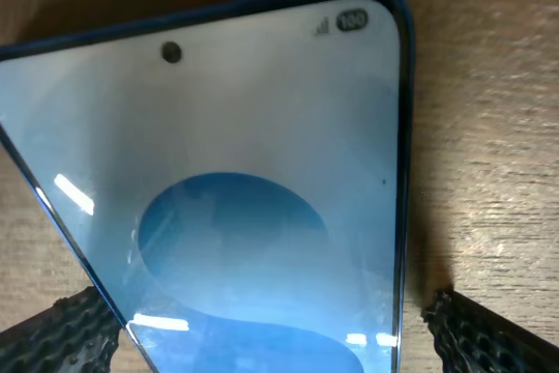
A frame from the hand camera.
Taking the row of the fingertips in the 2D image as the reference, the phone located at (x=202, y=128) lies above it.
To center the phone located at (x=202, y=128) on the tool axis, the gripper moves 0.6 inches left and 2.1 inches up.
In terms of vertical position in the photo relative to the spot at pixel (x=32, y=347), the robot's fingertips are further up.
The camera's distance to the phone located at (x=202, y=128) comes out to 2.6 inches.
